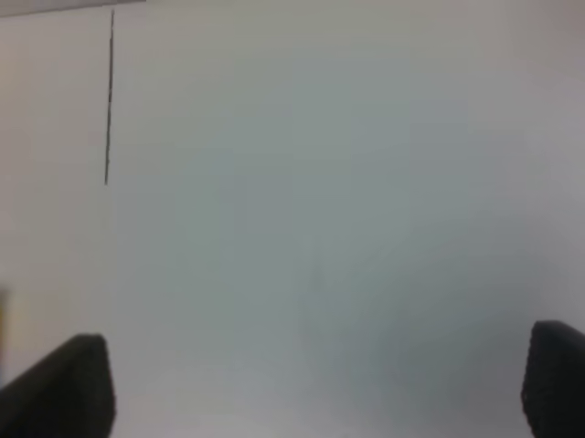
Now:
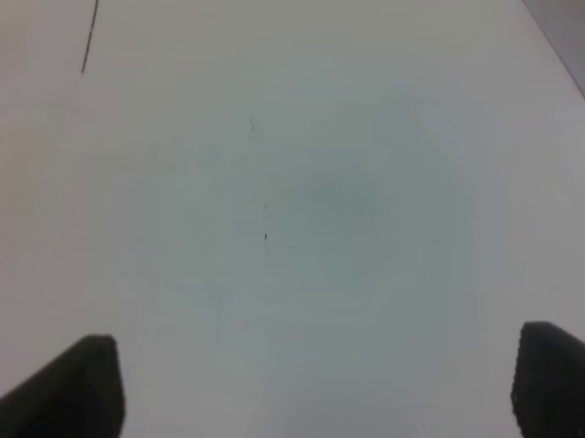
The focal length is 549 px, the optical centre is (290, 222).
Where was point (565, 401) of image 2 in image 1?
on the gripper
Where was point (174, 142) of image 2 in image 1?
[229, 305]
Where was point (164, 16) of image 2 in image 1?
[202, 79]
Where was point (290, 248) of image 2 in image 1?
out of view
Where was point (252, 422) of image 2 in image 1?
out of view
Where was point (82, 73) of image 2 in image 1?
[109, 181]
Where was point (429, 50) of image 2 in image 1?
[548, 151]
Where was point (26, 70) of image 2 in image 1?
[41, 176]
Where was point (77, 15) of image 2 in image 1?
[91, 73]
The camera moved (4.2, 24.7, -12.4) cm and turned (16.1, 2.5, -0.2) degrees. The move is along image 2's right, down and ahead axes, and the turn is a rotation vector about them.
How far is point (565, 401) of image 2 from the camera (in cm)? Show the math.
Same point in image 1: it moves with the camera, so can't triangulate
Depth by eye ≈ 10.0 cm
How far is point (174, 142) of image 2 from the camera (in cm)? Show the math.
Same point in image 1: (229, 305)
Lens distortion: small
With the camera's turn undone = (229, 305) rotated by (-16.1, -2.5, 0.2) degrees = (197, 475)
Parallax in y = 475 - 142 = 333 px
Pixels from centre = 475 - 222 = 253 px
Depth = (focal length * move down - pixels from centre * move ahead) / parallax = (549 * 24.7 - 253 * (-12.4)) / 333 = (13560.3 - (-3137.2)) / 333 = 16697.5 / 333 = 50.1 cm
